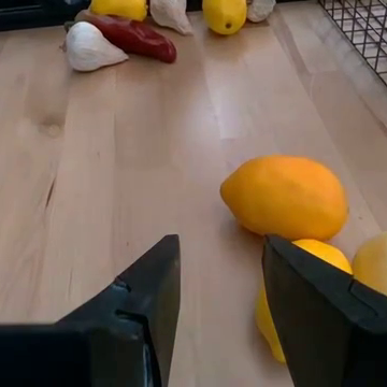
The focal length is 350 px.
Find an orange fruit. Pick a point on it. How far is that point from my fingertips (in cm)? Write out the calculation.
Where the fingertips would meet: pixel (218, 252), depth ~ 10.9 cm
Orange fruit: pixel (285, 197), depth ~ 20.7 cm
Forward = object depth - fingertip depth = 20.7 - 10.9 = 9.8 cm
Right of the fingertips ~ 4.9 cm
Down from the fingertips ~ -1.6 cm
Total distance = sqrt(forward**2 + right**2 + down**2) = sqrt(9.8**2 + 4.9**2 + (-1.6)**2) = 11.1 cm
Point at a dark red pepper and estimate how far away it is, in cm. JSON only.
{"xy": [129, 34], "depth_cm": 38.3}
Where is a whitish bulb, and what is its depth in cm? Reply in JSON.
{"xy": [89, 46], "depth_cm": 36.4}
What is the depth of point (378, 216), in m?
0.248
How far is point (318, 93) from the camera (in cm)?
34.0
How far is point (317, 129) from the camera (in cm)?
30.8
